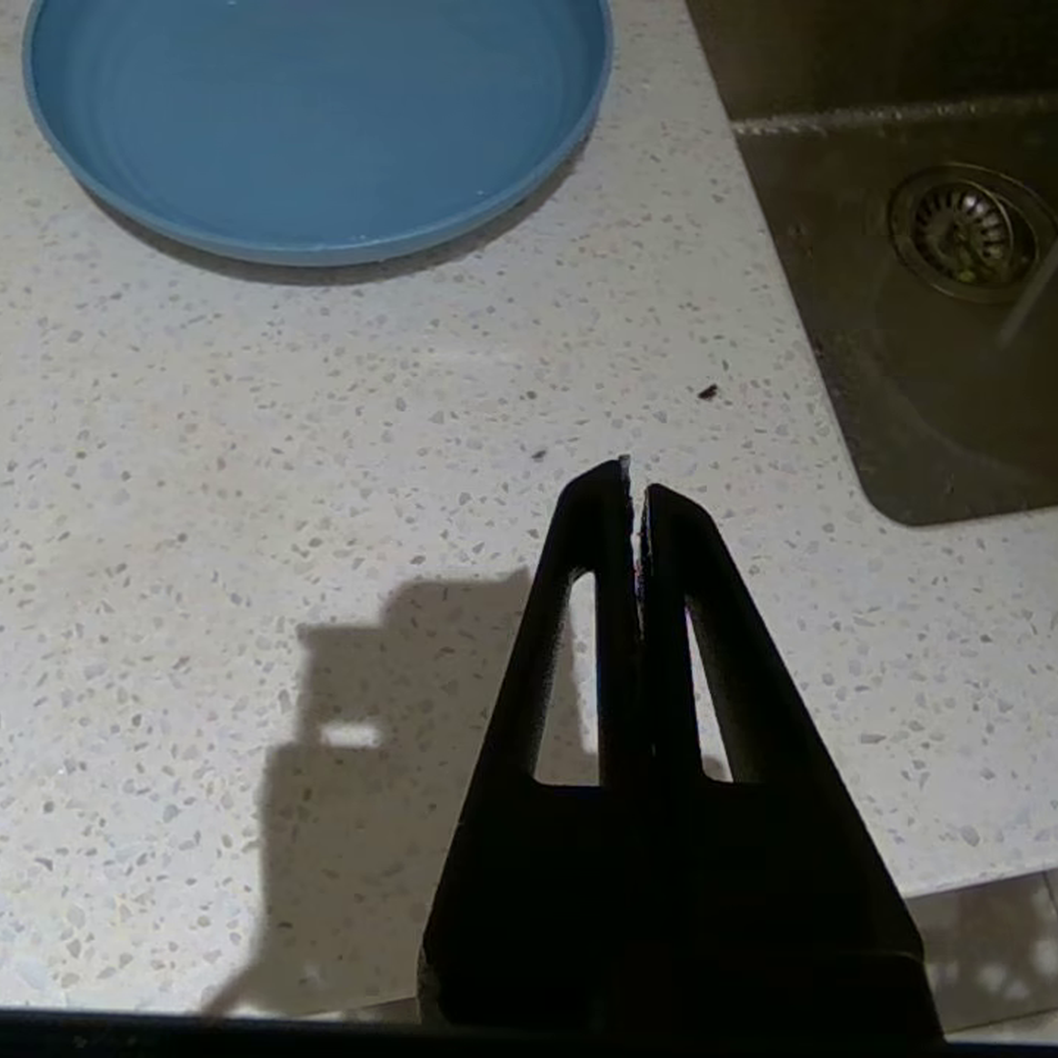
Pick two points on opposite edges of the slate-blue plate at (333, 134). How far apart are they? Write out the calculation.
True size ~ 17.4 cm
Opposite edges: (43, 134), (587, 134)
Size in the image = 587 - 43 = 544 px
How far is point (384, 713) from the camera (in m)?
0.260
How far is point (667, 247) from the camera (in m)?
0.333
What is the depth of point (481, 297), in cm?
31.8
